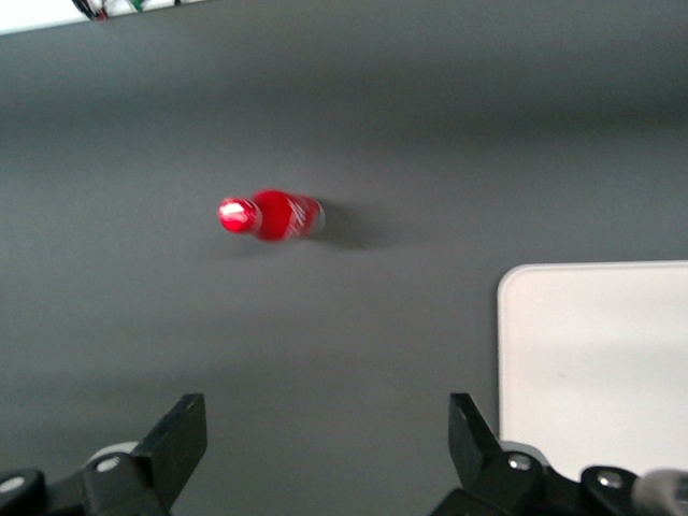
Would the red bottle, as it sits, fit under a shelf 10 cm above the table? no
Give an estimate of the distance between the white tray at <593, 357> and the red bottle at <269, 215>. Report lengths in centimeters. 38.8
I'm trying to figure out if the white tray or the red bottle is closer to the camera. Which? red bottle
